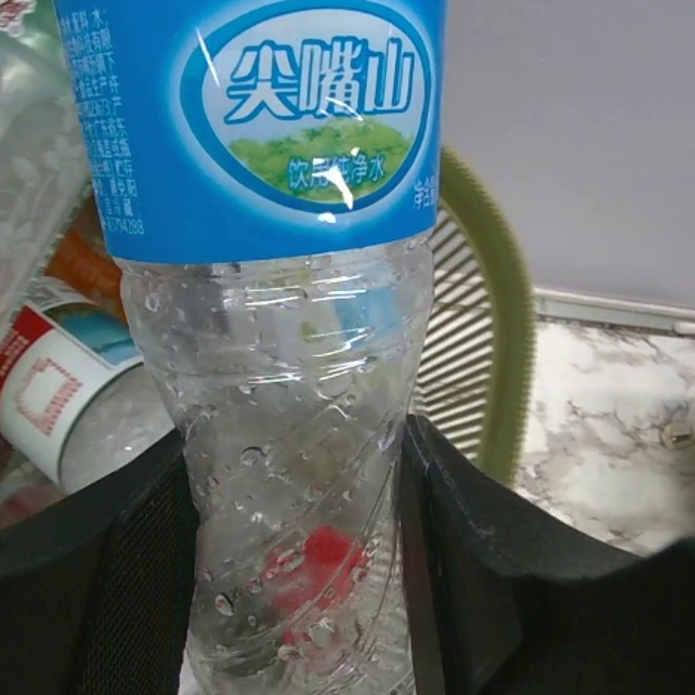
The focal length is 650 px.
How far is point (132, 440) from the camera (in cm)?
21.5
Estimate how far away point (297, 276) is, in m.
0.10
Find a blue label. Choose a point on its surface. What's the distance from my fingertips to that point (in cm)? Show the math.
Where the fingertips would meet: at (303, 427), depth: about 14.9 cm
Blue label: at (257, 101), depth: about 8.5 cm
Ahead = object depth - fingertip depth = 8.5 - 14.9 = -6.4 cm
Right of the fingertips: about -0.3 cm
Down from the fingertips: about -5.1 cm
Straight-line distance = sqrt(ahead^2 + right^2 + down^2) = sqrt((-6.4)^2 + (-0.3)^2 + (-5.1)^2) = 8.2 cm
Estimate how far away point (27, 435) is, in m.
0.22
